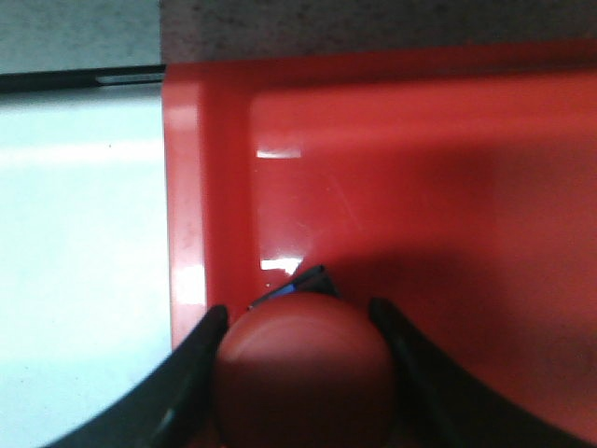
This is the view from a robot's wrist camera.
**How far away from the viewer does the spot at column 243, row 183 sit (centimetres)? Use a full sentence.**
From the lens, the spot at column 243, row 183 is about 17.1 cm away.

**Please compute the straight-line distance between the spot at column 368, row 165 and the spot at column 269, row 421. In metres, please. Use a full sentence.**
The spot at column 368, row 165 and the spot at column 269, row 421 sit about 0.113 m from each other.

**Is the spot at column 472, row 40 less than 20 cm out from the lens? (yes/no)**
yes

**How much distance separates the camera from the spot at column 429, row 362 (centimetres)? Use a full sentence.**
Seen from the camera, the spot at column 429, row 362 lies at a depth of 8.3 cm.

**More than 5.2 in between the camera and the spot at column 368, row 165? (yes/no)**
yes

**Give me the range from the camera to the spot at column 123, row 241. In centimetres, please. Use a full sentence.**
The spot at column 123, row 241 lies at roughly 18.0 cm from the camera.

